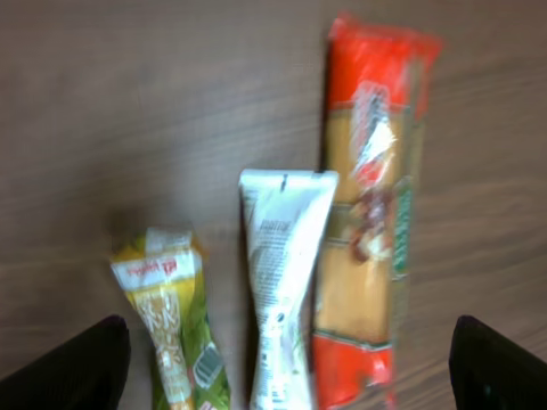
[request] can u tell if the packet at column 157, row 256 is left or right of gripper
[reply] left
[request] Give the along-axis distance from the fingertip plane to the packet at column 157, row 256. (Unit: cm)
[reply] 12.9
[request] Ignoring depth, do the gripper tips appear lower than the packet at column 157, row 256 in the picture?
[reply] yes
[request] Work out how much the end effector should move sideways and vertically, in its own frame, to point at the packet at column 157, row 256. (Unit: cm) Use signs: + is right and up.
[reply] (-8.1, -6.2)
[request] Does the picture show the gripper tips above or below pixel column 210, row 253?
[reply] below
